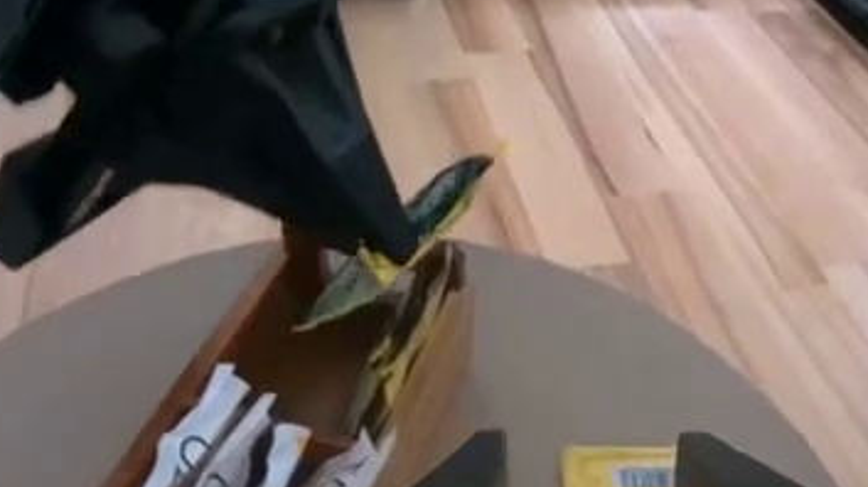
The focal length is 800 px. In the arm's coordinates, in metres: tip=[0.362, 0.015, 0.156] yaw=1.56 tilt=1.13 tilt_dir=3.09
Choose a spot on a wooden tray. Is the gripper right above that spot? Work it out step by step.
Wooden tray: at (301, 365)
Going straight down, the gripper lands: below the picture
Gap right in the picture ≈ -0.073 m
Gap up in the picture ≈ 0.104 m
Picture right, in the arm's axes = (cos(yaw), sin(yaw)) = (cos(1.56), sin(1.56)) = (0.011, 1.000)
Picture up, in the arm's axes = (-sin(yaw), cos(yaw)) = (-1.000, 0.011)
Move = gap right × picture right + gap up × picture up = -0.073 × (0.011, 1.000) + 0.104 × (-1.000, 0.011) = (-0.105, -0.072) m
Goal = tip + move = (0.362, 0.015) + (-0.105, -0.072) = (0.257, -0.057) m
Distance to move = √((-0.105)² + (-0.072)²) = 0.127 m
Lined up (within 0.02 m)? 0.127 ≥ 0.02, so no
